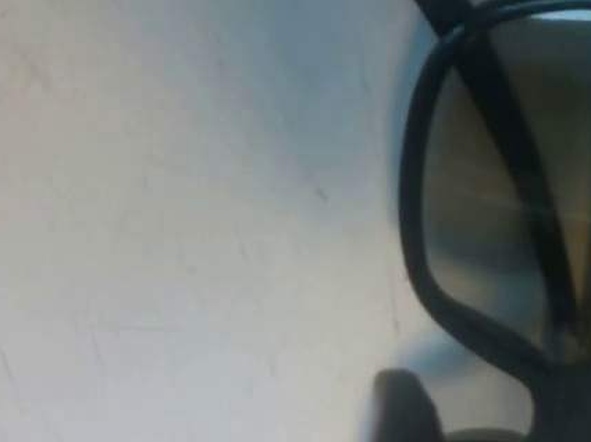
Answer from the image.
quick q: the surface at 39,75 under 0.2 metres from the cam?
Yep
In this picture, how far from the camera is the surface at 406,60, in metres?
Maybe 0.162 metres.
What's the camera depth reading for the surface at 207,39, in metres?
Looks like 0.162 metres.
